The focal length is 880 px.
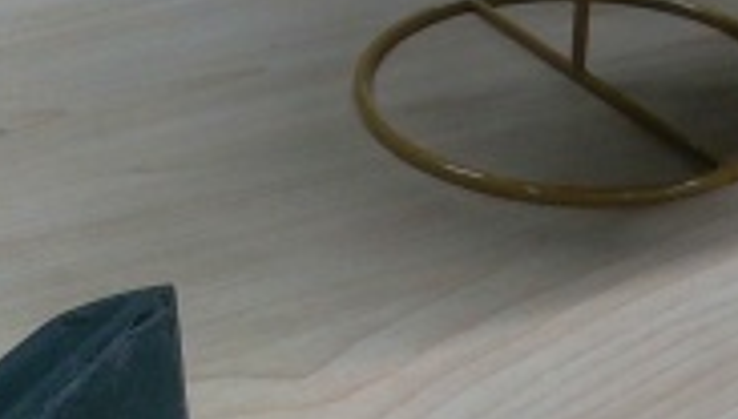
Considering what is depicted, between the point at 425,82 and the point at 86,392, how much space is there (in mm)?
261

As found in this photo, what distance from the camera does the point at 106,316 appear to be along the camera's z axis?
0.091m

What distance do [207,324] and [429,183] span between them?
84mm

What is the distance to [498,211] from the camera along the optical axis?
0.259 m

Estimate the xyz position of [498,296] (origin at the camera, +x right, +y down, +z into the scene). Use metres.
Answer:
(0.034, 0.023, 0.227)

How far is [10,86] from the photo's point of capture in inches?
13.77

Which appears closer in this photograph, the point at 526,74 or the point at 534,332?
the point at 534,332

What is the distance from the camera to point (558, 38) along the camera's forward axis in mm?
350

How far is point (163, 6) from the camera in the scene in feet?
1.323

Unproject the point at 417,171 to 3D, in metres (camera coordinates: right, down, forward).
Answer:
(0.016, -0.012, 0.280)

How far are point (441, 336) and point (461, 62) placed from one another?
15.1 cm

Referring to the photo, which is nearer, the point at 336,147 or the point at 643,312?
the point at 643,312

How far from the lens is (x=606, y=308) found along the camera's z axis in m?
0.219

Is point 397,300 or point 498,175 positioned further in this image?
point 498,175

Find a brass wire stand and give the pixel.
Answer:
(582, 98)

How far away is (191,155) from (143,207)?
3.0 centimetres

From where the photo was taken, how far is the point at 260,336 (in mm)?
223

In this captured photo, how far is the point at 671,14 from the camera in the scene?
362 mm
